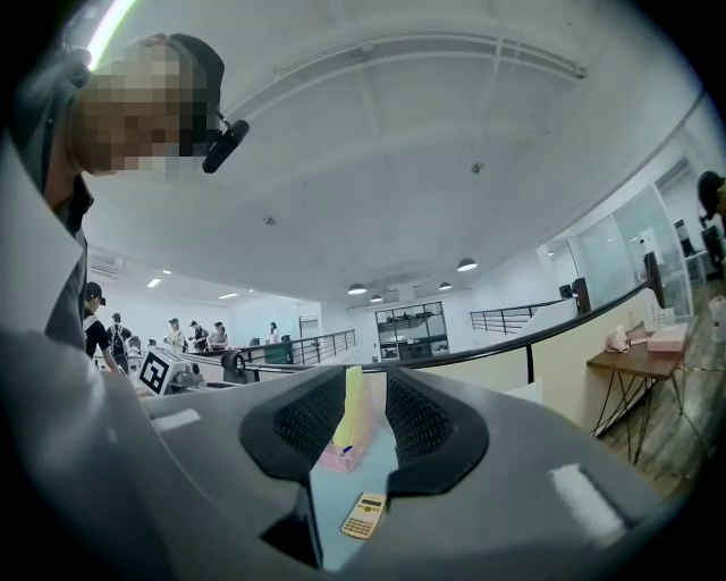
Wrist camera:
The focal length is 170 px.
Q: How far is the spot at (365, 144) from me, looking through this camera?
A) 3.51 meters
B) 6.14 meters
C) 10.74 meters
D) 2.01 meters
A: D) 2.01 meters
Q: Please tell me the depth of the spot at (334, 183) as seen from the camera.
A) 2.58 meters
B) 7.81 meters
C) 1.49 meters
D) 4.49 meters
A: A) 2.58 meters
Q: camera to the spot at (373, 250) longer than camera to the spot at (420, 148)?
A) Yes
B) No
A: A) Yes
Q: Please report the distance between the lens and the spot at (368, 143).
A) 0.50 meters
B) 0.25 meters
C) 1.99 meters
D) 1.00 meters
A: C) 1.99 meters
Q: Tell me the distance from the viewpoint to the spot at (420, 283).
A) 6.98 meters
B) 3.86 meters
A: A) 6.98 meters
